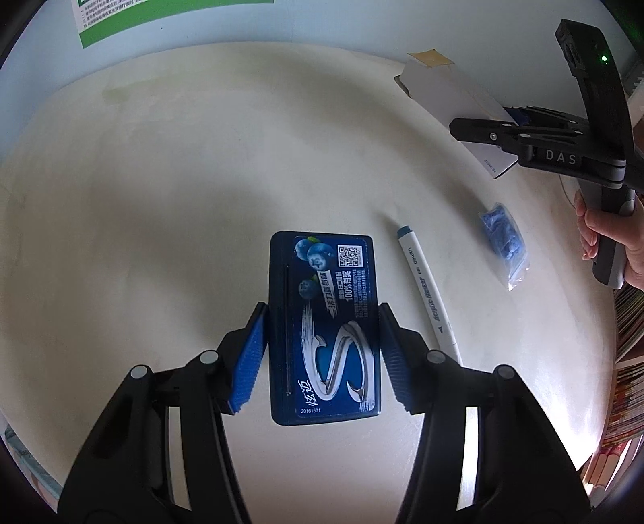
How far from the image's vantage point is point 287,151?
0.179 metres

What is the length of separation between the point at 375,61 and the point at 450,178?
223 millimetres

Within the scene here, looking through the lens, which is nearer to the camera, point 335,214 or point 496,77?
point 335,214

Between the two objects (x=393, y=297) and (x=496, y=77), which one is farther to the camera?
(x=496, y=77)

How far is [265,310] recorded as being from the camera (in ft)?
0.352

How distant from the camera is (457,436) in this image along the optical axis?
4.2 cm

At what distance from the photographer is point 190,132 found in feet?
0.574

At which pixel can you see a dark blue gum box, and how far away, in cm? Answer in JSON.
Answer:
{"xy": [333, 274], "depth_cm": 11.4}

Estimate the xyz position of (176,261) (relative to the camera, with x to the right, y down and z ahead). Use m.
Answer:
(-0.091, 0.003, 0.136)

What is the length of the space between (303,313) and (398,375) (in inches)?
1.89

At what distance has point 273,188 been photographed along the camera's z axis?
0.541 feet

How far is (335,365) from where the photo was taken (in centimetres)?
10.0

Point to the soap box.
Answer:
(450,93)

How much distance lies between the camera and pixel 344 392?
0.311ft

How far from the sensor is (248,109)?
0.630ft

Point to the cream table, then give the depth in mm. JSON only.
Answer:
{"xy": [161, 181], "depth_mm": 155}

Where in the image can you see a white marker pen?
[426,290]

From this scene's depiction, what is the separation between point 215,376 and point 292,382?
0.037m

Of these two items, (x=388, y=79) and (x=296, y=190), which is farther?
(x=388, y=79)

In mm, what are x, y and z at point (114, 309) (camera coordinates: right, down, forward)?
(-136, 35, 118)

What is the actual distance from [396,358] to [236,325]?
8.8 cm
